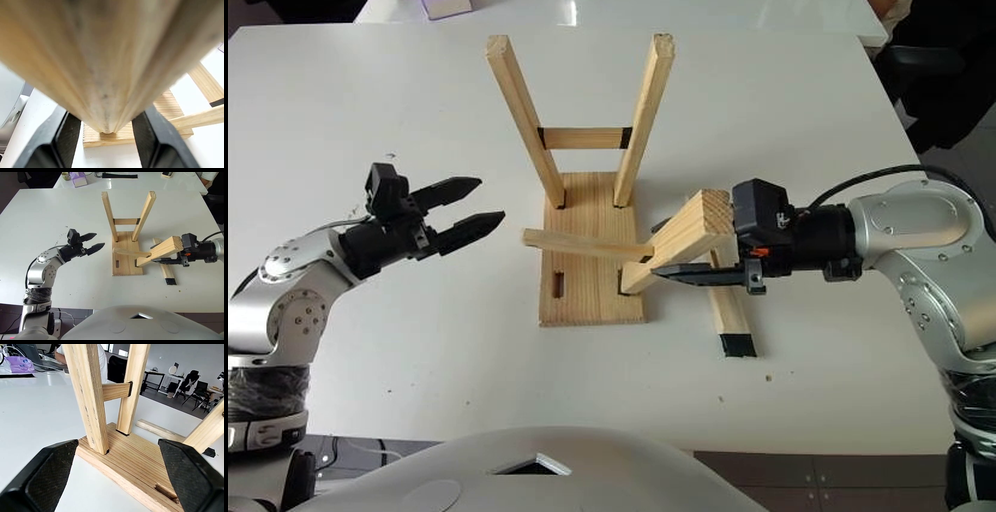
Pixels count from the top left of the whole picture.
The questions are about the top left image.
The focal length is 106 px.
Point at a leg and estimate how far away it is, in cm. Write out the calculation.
Pixel: (105, 59)
Opposite edges: (6, 66), (195, 66)
Size in the image = 195 - 6 = 189 px
Actual size ≈ 7.3 cm
Distance from the camera = focal length * actual size / size in the image = 106 * 7.3 / 189 = 4.1 cm
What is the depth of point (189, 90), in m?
0.316
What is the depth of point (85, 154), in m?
0.197
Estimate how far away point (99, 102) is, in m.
0.058
